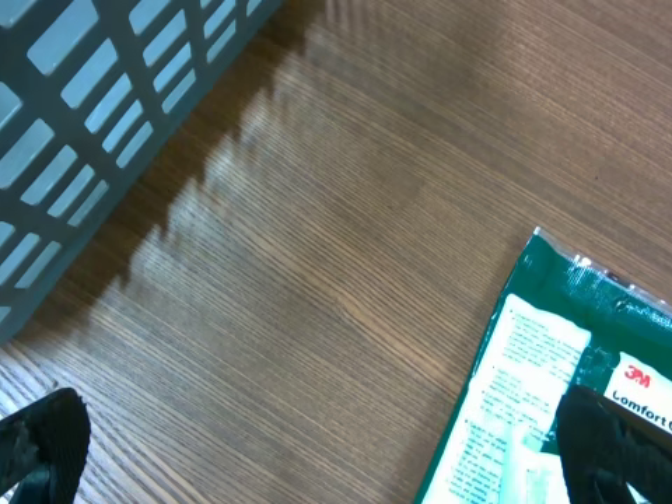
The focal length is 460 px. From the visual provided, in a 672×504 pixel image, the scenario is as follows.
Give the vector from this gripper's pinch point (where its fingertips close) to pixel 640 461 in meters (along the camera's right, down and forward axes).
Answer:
(0.050, -0.002, -0.025)

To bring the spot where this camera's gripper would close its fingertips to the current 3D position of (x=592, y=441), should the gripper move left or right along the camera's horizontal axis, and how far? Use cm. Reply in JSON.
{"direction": "right", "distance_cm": 4.8}

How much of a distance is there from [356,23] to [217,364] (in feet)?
0.796

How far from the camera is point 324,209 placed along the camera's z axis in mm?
282

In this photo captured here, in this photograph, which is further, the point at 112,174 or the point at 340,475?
the point at 340,475

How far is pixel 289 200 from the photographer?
0.922ft

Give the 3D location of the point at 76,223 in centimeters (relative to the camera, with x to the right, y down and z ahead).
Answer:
(-12.7, -1.4, 21.8)

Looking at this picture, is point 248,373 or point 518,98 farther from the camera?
point 518,98

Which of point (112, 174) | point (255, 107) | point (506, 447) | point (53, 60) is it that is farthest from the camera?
point (255, 107)

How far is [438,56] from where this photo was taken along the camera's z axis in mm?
312

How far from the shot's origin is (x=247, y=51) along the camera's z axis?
0.300 meters

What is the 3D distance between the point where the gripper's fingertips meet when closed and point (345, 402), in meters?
0.172

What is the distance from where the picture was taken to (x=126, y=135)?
0.213m

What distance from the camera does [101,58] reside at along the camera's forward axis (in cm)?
16.3

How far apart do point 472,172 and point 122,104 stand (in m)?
0.208

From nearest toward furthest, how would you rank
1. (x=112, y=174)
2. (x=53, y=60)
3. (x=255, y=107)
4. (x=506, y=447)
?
(x=53, y=60) → (x=112, y=174) → (x=506, y=447) → (x=255, y=107)

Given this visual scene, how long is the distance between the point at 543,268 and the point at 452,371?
8.5cm

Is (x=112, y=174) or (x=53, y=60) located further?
(x=112, y=174)

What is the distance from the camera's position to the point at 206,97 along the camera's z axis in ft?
0.952

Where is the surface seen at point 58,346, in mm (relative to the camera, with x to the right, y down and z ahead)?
(-157, 53, 252)

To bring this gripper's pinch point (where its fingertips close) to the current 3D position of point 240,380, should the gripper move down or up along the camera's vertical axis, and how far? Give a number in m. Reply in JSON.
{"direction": "down", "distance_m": 0.039}

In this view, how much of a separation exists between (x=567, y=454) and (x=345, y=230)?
0.204 metres

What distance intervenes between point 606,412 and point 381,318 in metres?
0.192

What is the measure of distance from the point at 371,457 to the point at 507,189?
185mm

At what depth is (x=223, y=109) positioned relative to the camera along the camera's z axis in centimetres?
29.0

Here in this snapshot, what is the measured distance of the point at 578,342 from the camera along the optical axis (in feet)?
0.868

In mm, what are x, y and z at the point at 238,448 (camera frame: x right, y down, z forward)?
(-54, 109, 249)
